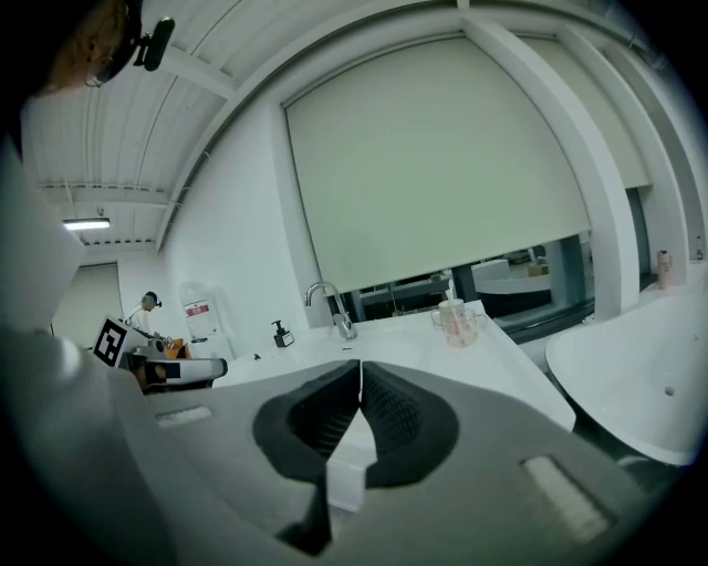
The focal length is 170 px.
Could you check if the point at <282, 352> is closer to the camera than 60 inches? (yes/no)
=> yes
Relative to the camera, is the point at <508, 242> farther off than the point at <401, 295>? (yes/no)
=> no
Length of the straight line joining the point at <508, 242> and the point at <401, 295>?
=> 34.7 inches
how far is the point at <419, 348> from the point at <423, 130> in real life
=> 39.7 inches
How far away from the viewer does the point at <315, 234> sit?
=> 38.0 inches
Can you tell how far the point at <419, 348> is from the camera?
=> 17.9 inches
